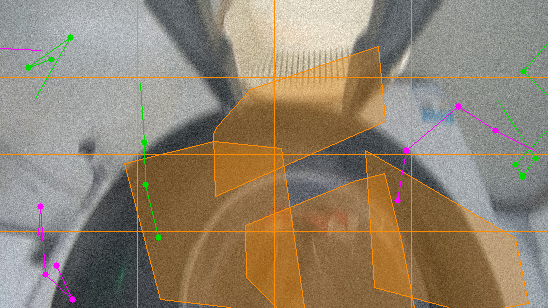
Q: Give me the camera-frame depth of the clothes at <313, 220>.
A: 46.8 cm or so.
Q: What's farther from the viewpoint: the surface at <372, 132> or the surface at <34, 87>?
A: The surface at <34, 87> is the farther one.
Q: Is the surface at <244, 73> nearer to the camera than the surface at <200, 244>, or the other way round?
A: The surface at <200, 244>.
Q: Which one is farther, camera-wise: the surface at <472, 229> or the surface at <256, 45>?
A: The more distant is the surface at <256, 45>.
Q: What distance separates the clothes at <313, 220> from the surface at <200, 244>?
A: 20.1 cm
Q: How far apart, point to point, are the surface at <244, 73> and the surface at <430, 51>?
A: Around 40.5 cm.
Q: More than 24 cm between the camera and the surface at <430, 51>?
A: Yes.
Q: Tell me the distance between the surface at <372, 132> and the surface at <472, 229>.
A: I'd say 19.4 cm.
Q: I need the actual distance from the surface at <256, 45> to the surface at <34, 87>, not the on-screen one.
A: Looks like 76.1 cm.
